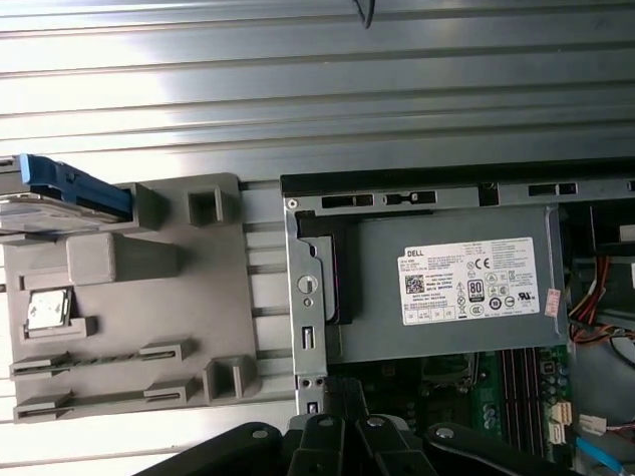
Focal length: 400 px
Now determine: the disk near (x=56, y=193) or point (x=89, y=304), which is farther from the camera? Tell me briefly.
The more distant is point (x=89, y=304).

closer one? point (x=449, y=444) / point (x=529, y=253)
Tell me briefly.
Point (x=449, y=444) is closer to the camera.

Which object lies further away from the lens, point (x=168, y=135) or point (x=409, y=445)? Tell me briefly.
The farther one is point (x=168, y=135).

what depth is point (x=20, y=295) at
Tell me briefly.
It's roughly 35.5 centimeters from the lens.

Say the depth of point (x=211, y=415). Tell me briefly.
36.4 centimeters or so.

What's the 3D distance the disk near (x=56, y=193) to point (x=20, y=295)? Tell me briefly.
I'd say 18.5 centimeters.

